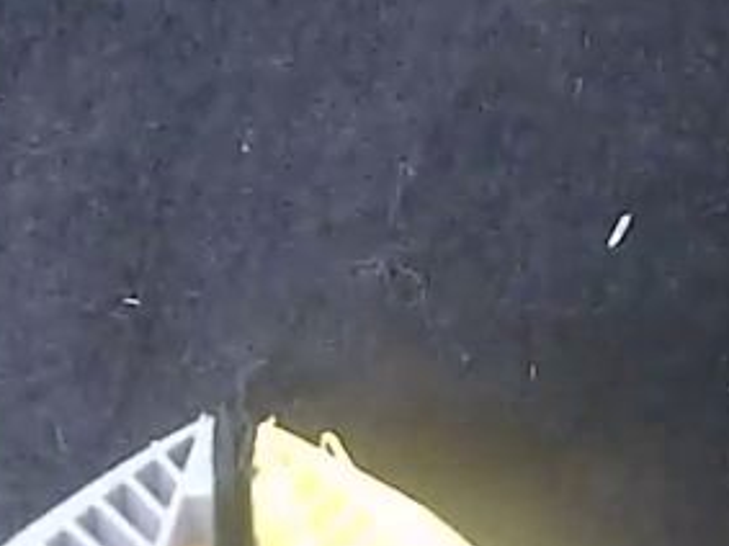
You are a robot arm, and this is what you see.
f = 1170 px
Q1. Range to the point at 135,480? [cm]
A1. That's 11.8 cm.

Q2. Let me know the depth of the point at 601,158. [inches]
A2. Roughly 5.6 in.

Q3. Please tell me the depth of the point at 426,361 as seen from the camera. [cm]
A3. About 13.9 cm from the camera.

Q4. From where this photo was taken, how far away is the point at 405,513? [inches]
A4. About 4.4 in.

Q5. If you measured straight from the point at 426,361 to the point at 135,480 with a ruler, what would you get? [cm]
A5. Estimated: 3.8 cm.

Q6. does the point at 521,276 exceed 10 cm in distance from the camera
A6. yep

